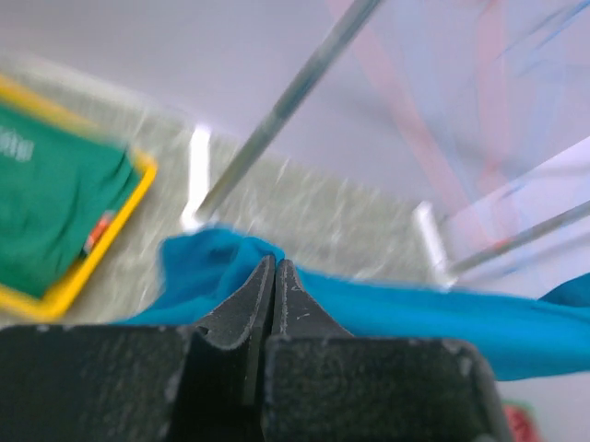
Input: Could you check which is nearer to the camera, the spot at column 21, row 313 or the spot at column 455, row 106? Reply in plain English.
Output: Looking at the spot at column 21, row 313 and the spot at column 455, row 106, what sits nearer the lens is the spot at column 21, row 313.
Input: Could you check which is nearer to the camera, the spot at column 276, row 226 or the spot at column 332, row 33? Reply in plain English.
Output: Looking at the spot at column 276, row 226 and the spot at column 332, row 33, what sits nearer the lens is the spot at column 332, row 33.
Input: Could you check which is nearer to the camera, the spot at column 312, row 214 or the spot at column 451, row 261? Reply in plain English.
Output: Looking at the spot at column 312, row 214 and the spot at column 451, row 261, what sits nearer the lens is the spot at column 312, row 214.
Input: In this picture, how far from the camera is the spot at column 264, row 181? No need to be exact. Reply in plain English.
Output: The estimated depth of the spot at column 264, row 181 from the camera is 70 centimeters.
Input: How far apart, point to point, are the spot at column 455, row 106 and the spot at column 276, row 226? No need to be exact. Reply in plain English.
Output: Straight-line distance, the spot at column 455, row 106 to the spot at column 276, row 226: 40 centimeters.
Input: Please determine how far apart the spot at column 312, row 214 and the spot at column 451, row 261 are. No need to be exact. Reply in plain English.
Output: The straight-line distance between the spot at column 312, row 214 and the spot at column 451, row 261 is 42 centimeters.
